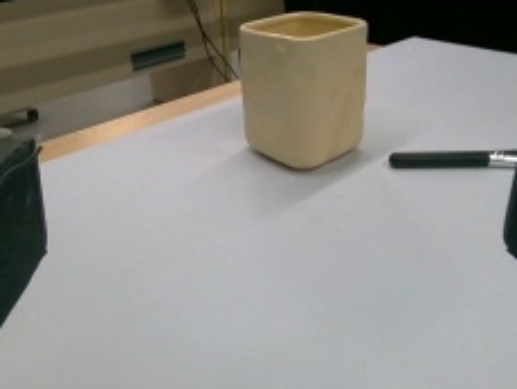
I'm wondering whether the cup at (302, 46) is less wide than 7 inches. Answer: Yes.
